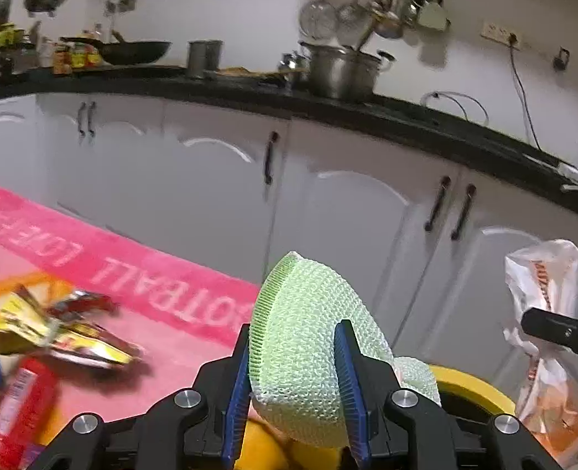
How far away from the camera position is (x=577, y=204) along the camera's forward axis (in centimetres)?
51.5

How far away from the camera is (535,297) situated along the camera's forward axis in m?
0.19

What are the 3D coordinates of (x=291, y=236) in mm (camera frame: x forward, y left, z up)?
(849, -7, -4)

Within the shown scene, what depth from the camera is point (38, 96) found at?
1.10 m

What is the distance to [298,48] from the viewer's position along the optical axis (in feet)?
3.88

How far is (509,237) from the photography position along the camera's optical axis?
0.62 meters

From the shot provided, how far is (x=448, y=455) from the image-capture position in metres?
0.05

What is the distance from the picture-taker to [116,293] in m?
0.32

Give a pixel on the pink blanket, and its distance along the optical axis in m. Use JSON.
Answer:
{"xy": [160, 290], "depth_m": 0.336}

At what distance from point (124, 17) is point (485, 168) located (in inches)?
74.10

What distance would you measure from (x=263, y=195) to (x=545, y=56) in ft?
3.61

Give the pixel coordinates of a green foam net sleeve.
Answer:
(309, 346)

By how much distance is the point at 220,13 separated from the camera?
1.25 m

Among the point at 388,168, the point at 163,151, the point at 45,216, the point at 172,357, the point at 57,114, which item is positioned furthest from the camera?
the point at 57,114

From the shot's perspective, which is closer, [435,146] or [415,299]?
[435,146]

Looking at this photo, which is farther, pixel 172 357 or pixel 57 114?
pixel 57 114

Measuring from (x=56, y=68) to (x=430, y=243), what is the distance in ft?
6.44

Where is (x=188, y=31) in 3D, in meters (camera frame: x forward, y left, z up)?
(1.330, 0.461, 0.945)

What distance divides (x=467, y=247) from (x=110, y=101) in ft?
3.66
